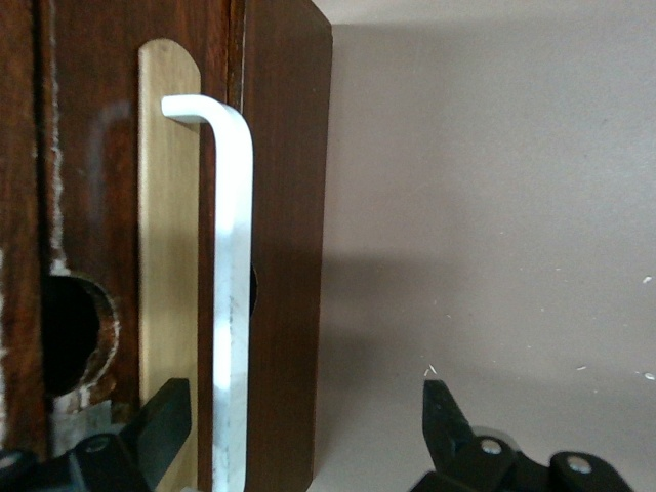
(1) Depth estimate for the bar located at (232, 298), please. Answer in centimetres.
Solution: About 14.2cm.
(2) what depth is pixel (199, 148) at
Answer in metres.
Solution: About 0.162m.
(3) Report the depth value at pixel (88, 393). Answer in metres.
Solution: About 0.130m.
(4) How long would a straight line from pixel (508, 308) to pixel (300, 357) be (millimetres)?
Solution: About 139mm.
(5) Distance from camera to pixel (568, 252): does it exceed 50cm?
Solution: No.
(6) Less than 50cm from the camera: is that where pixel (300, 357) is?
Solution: Yes.
